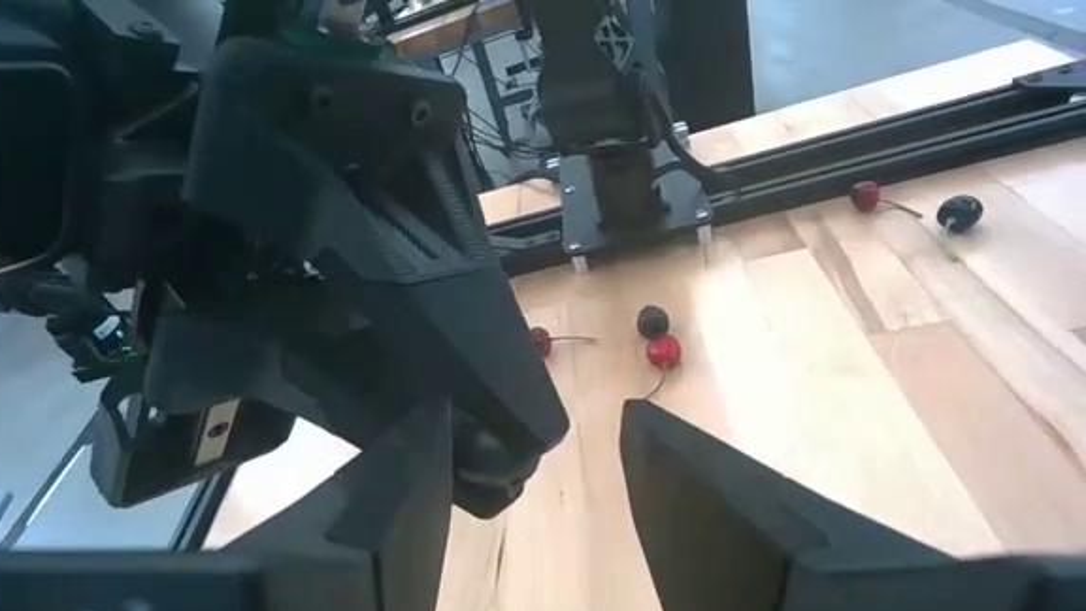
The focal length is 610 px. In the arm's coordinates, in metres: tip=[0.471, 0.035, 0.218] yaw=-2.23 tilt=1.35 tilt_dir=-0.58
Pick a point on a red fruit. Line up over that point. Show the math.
Red fruit: pixel (662, 347)
Where the gripper would land: (543, 440)
Offset right in the picture ≈ 0.050 m
Offset up in the picture ≈ 0.264 m
Picture right, in the arm's axes = (cos(yaw), sin(yaw)) = (cos(-2.23), sin(-2.23)) = (-0.612, -0.790)
Picture up, in the arm's axes = (-sin(yaw), cos(yaw)) = (0.790, -0.612)
Move = offset right × picture right + offset up × picture up = 0.050 × (-0.612, -0.790) + 0.264 × (0.790, -0.612) = (0.178, -0.201) m
Target = tip + move = (0.471, 0.035) + (0.178, -0.201) = (0.649, -0.166) m
Distance to move = √(0.178² + (-0.201)²) = 0.268 m
Already lined up (within 0.02 m)? 0.268 ≥ 0.02, so no
